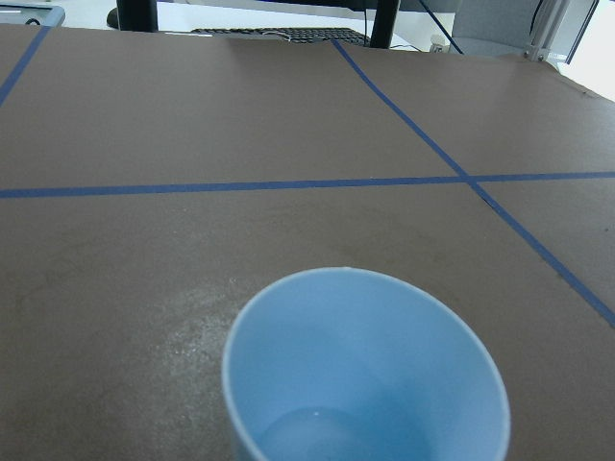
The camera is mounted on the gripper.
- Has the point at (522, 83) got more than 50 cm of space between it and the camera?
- yes
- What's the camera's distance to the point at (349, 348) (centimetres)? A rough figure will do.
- 16 cm
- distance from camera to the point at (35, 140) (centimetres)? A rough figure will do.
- 35 cm
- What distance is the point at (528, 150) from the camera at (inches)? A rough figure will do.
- 19 in
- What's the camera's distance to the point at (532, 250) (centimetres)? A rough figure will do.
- 33 cm
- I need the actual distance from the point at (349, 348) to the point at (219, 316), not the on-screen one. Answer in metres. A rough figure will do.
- 0.10 m
